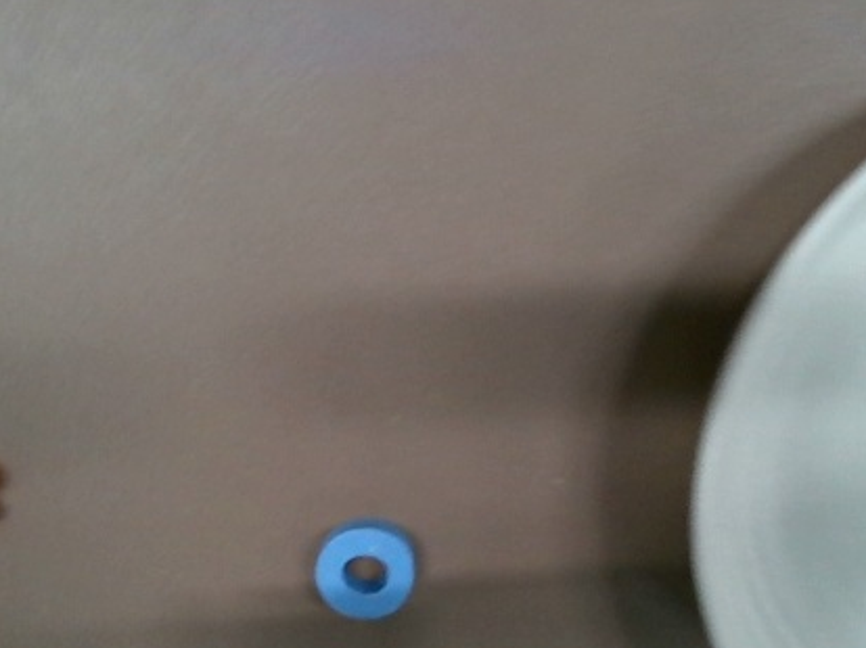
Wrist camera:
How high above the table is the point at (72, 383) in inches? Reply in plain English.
It's 0.0 inches up.
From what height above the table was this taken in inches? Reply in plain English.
The camera is at 7.7 inches.
